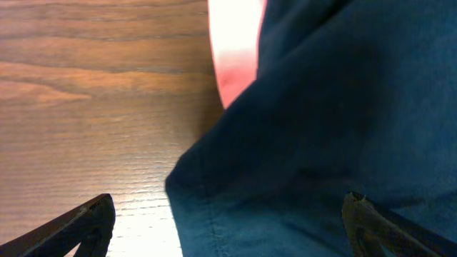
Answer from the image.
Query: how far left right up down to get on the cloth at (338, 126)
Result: Right by 72 mm / up by 10 mm
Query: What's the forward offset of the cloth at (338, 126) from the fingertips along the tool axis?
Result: 64 mm
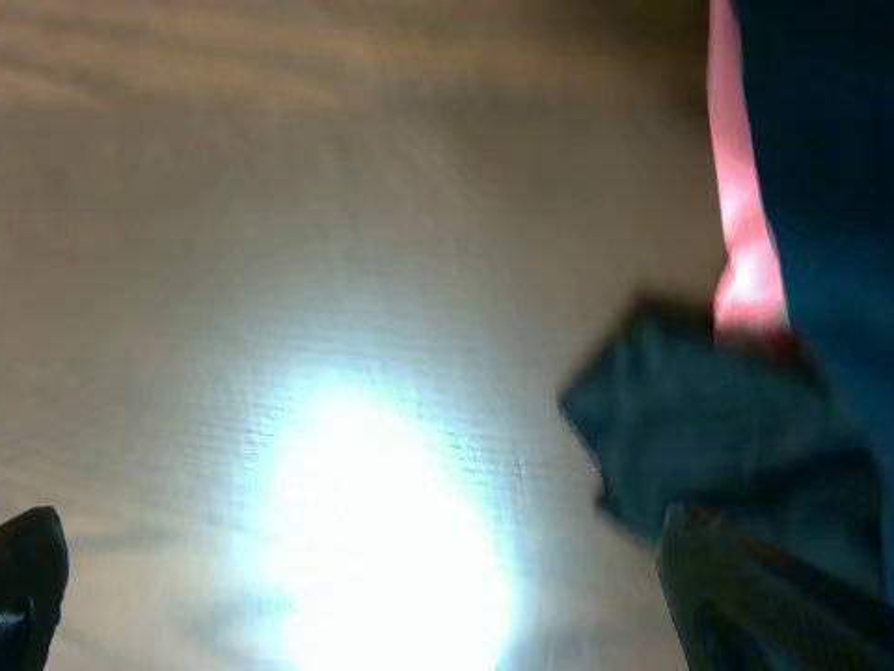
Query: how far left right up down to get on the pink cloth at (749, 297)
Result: Right by 117 mm / up by 6 mm
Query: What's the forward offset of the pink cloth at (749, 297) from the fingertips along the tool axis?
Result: 97 mm
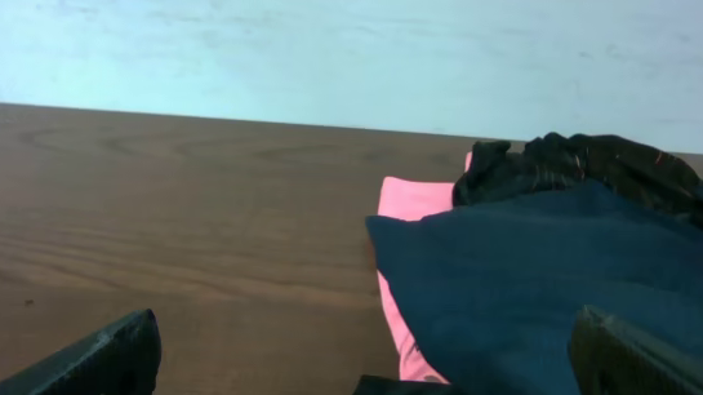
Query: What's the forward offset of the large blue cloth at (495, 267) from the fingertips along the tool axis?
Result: 194 mm
